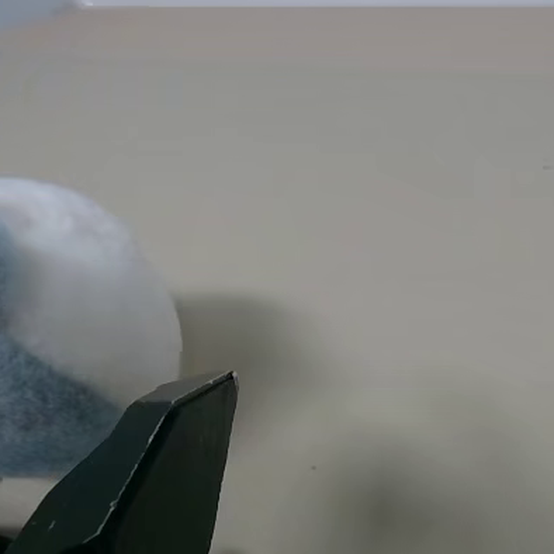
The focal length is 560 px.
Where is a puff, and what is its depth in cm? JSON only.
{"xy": [27, 345], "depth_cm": 11.0}
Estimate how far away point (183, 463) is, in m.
0.07
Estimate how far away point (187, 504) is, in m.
0.08
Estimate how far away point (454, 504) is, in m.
0.13
